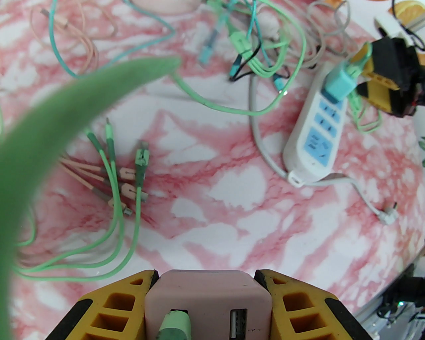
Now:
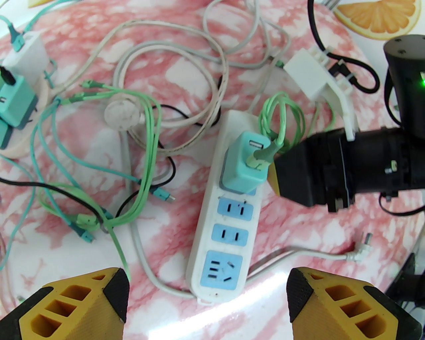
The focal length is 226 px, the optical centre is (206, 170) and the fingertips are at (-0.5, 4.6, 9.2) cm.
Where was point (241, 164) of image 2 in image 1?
[342, 71]
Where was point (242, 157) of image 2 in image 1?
[343, 68]
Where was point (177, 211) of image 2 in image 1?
[284, 104]
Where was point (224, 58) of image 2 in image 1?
[322, 36]
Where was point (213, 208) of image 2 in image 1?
[316, 103]
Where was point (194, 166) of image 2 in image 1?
[298, 84]
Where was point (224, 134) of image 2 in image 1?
[325, 66]
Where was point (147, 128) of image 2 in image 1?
[281, 40]
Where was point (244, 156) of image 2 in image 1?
[344, 67]
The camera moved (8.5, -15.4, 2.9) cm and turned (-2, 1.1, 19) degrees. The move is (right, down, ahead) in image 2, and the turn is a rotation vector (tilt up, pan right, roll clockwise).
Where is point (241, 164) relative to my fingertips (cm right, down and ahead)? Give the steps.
Same point in image 1: (342, 71)
Lens distortion: too large to triangulate
Estimated depth ~ 16.3 cm
Right of the camera = (x - centre x) * depth / focal length = (241 - 206) * 16.3 / 226 = 2.5 cm
Down from the camera = (y - centre y) * depth / focal length = (164 - 170) * 16.3 / 226 = -0.4 cm
Offset = (right, down, depth) - fingertips = (2.5, -0.4, 16.3) - (-0.5, 4.6, 9.2) = (3.0, -5.0, 7.1) cm
Would closing now pinch that exact spot? no
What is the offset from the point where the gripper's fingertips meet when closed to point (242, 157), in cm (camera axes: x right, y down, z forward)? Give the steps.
Same point in image 1: (343, 68)
Lens distortion: too large to triangulate
Estimated depth ~ 16.4 cm
Right of the camera = (x - centre x) * depth / focal length = (242 - 206) * 16.4 / 226 = 2.6 cm
Down from the camera = (y - centre y) * depth / focal length = (157 - 170) * 16.4 / 226 = -0.9 cm
Offset = (right, down, depth) - fingertips = (2.6, -0.9, 16.4) - (-0.5, 4.6, 9.2) = (3.1, -5.5, 7.2) cm
Would closing now pinch that exact spot? no
